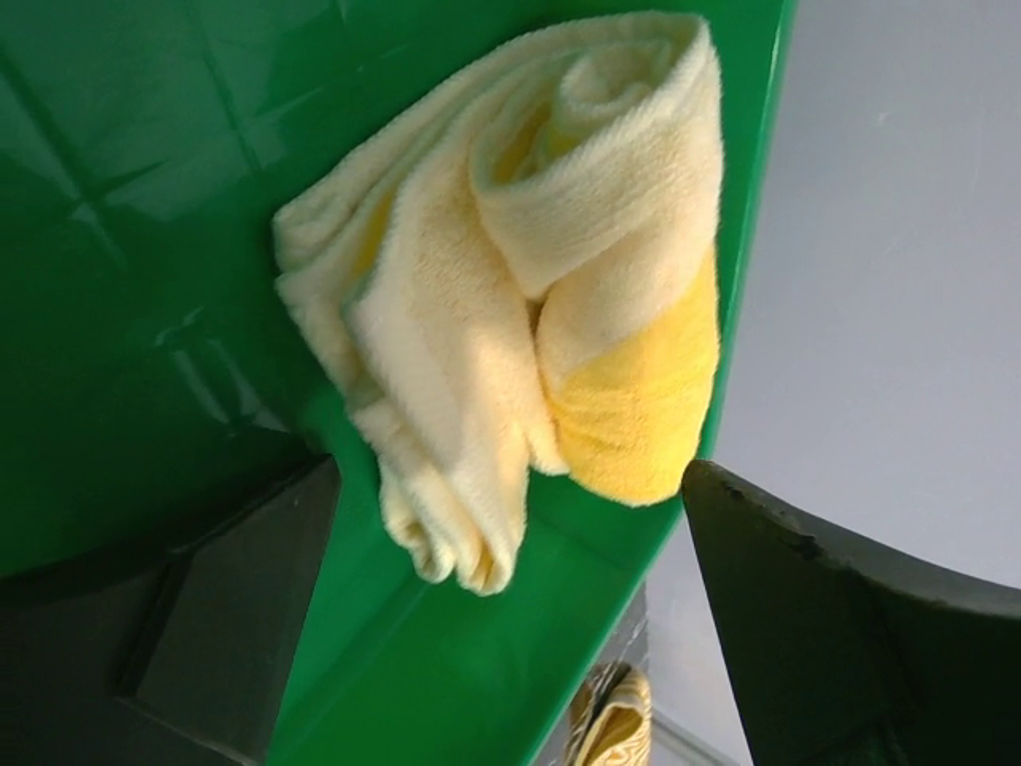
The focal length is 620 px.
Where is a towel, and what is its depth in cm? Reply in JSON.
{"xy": [498, 280], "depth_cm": 14.7}
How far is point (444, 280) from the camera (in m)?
0.133
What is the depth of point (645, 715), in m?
0.647
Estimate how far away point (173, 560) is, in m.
0.080
